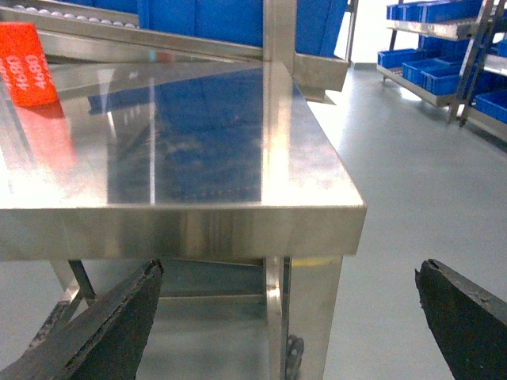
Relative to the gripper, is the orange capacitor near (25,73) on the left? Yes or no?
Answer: yes
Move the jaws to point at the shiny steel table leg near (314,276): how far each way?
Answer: 1.2 in to the right, 4.0 in down
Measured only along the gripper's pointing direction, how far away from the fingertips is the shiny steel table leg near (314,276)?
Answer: 4.0 in
